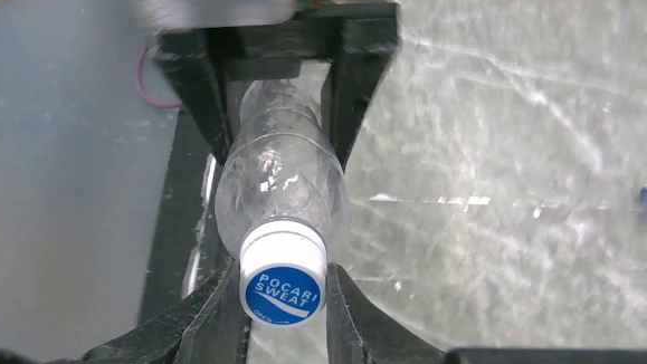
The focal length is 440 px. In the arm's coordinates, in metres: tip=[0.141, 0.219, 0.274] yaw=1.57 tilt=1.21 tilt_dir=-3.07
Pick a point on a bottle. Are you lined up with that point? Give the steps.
Bottle: at (280, 184)
Going straight down, the gripper lands at: (281, 275)
Offset right in the image ≈ -0.004 m
Offset up in the image ≈ 0.038 m
Image right, in the arm's axes = (cos(yaw), sin(yaw)) = (cos(1.57), sin(1.57)) = (0.001, 1.000)
Image up, in the arm's axes = (-sin(yaw), cos(yaw)) = (-1.000, 0.001)
Move = offset right · image right + offset up · image up = -0.004 · (0.001, 1.000) + 0.038 · (-1.000, 0.001) = (-0.038, -0.004) m
New position = tip + move = (0.141, 0.219) + (-0.038, -0.004) = (0.103, 0.215) m
Distance to move = √((-0.038)² + (-0.004)²) = 0.038 m
Lined up (within 0.02 m)? 0.038 ≥ 0.02, so no
